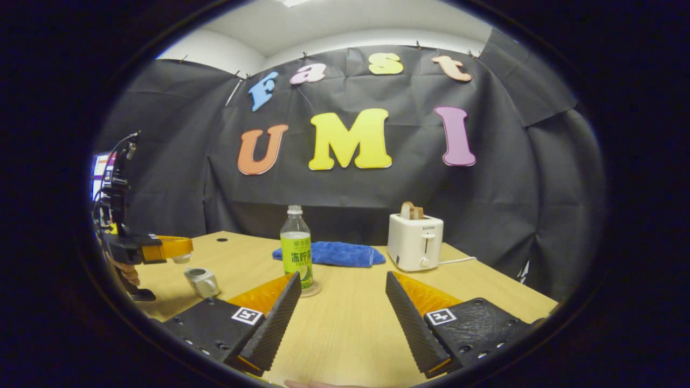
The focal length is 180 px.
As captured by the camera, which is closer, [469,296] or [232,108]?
[469,296]

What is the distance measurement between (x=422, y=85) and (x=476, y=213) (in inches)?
28.68

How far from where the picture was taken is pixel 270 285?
4.36 inches

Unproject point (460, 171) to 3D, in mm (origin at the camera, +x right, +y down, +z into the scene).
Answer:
(441, -121, 563)

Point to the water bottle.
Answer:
(296, 249)

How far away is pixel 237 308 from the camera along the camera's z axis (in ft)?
0.208

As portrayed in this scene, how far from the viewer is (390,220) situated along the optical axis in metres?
0.588

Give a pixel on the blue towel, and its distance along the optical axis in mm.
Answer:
(330, 253), 526 mm

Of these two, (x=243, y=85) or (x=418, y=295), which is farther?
(x=243, y=85)

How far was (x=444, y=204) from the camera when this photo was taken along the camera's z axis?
1.971 feet

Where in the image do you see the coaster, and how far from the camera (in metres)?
(312,291), 0.322 metres

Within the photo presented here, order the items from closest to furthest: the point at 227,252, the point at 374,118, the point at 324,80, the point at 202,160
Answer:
1. the point at 227,252
2. the point at 374,118
3. the point at 324,80
4. the point at 202,160

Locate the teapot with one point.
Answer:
[202,281]

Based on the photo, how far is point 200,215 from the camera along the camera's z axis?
877 mm

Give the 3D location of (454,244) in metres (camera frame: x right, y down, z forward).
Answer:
(0.448, 0.218, 0.598)

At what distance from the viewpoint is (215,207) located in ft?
3.000

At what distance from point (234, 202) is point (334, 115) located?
2.482 ft

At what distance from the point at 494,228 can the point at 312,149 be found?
0.892 m

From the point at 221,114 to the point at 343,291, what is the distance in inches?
61.14

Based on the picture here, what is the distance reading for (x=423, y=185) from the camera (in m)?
0.613

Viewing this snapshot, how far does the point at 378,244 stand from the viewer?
0.672 meters
